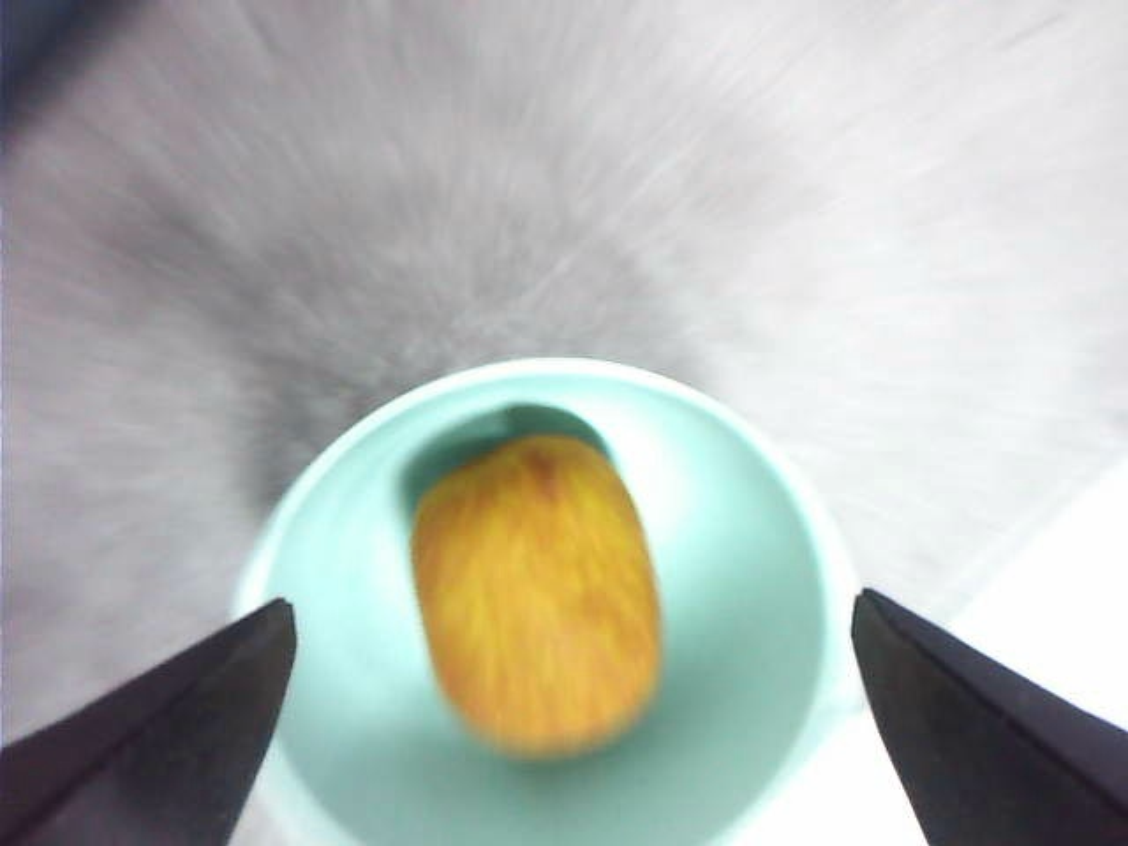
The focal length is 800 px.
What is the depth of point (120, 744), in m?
0.08
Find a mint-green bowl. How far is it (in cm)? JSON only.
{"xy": [374, 762], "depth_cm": 18.1}
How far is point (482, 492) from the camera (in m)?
0.17
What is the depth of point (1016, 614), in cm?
22.7
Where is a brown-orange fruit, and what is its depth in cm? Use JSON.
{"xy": [534, 577], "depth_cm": 16.7}
